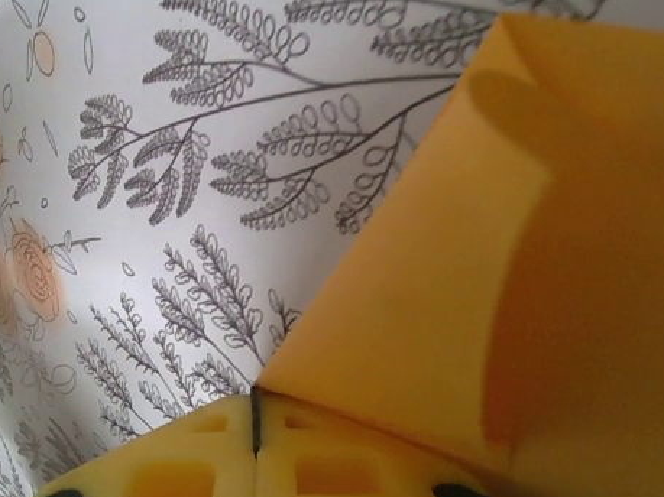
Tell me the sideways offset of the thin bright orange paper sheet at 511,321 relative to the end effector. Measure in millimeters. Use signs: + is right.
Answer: 24
